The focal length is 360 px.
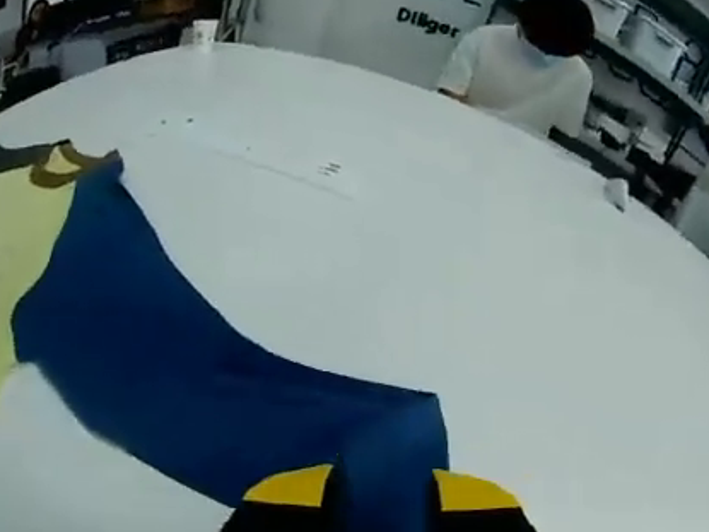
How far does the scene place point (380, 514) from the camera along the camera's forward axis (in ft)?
0.44

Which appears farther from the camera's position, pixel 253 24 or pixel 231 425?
pixel 253 24

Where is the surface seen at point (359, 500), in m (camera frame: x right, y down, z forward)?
(0.001, 0.104, 0.138)

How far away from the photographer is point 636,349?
26.8 centimetres

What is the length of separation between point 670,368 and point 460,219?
283 millimetres

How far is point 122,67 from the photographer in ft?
1.94

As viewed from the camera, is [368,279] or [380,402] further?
[368,279]

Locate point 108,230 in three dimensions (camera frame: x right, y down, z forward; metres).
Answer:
(-0.182, -0.032, 0.223)

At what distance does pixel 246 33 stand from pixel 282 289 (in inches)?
103.40

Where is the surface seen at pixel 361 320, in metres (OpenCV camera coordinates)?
(0.004, 0.034, 0.223)

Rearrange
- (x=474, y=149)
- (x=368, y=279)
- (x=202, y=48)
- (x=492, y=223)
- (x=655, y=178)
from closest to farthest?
(x=368, y=279) → (x=492, y=223) → (x=474, y=149) → (x=202, y=48) → (x=655, y=178)

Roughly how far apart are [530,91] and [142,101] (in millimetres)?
987

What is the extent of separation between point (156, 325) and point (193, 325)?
0.02m

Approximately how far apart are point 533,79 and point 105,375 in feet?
3.77

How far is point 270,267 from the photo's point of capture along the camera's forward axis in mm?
240

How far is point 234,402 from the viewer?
0.526 ft

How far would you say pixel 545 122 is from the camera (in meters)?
0.93

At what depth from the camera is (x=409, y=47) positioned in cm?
212.4

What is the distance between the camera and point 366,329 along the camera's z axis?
21.8cm

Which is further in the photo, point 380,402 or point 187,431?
point 380,402

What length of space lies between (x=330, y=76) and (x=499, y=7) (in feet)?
6.30

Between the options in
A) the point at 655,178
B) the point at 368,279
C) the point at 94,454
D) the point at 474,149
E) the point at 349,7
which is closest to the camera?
the point at 94,454

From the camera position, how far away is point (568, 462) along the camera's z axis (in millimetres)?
171
